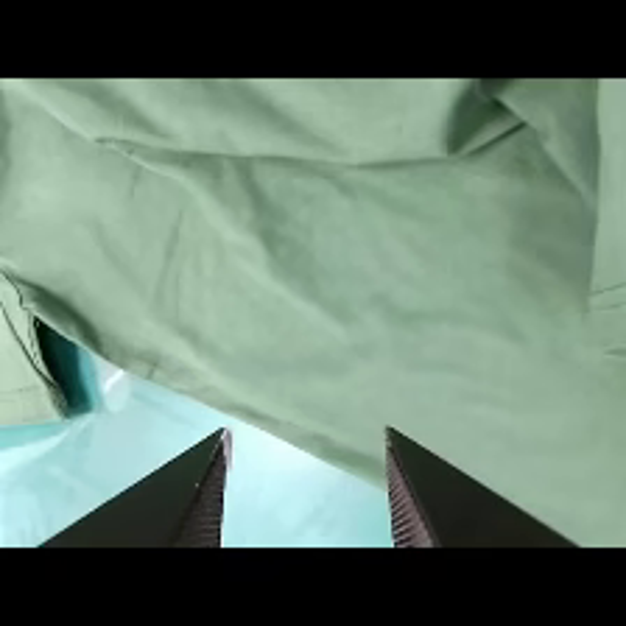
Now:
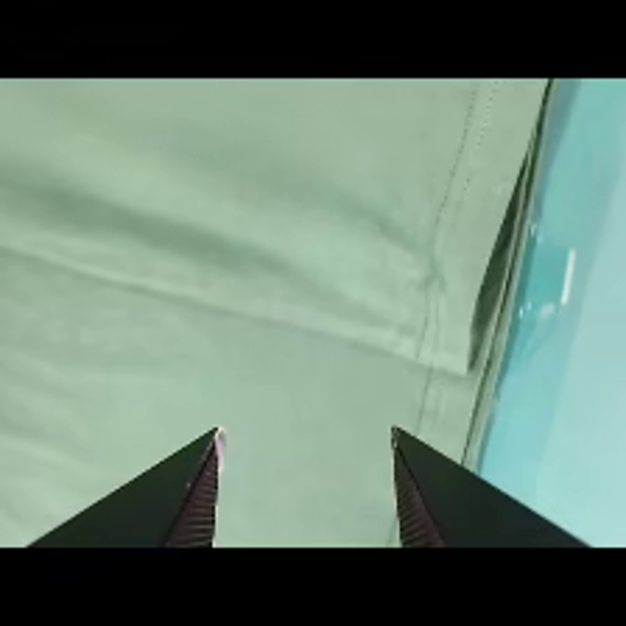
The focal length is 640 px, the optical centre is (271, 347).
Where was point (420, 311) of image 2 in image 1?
out of view
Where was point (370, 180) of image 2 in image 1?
out of view
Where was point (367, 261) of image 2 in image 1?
out of view
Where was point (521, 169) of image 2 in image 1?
out of view
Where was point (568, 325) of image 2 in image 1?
out of view
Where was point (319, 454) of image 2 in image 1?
out of view
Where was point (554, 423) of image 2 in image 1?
out of view
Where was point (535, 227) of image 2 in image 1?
out of view
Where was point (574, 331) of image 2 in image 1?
out of view
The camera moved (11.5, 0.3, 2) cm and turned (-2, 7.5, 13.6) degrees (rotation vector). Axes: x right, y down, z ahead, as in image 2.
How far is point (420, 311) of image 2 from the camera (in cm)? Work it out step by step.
Same point in image 1: out of view, so can't triangulate
Estimated depth ~ 28.3 cm
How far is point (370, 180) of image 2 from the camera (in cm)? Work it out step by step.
Same point in image 1: out of view, so can't triangulate
Estimated depth ~ 27.1 cm
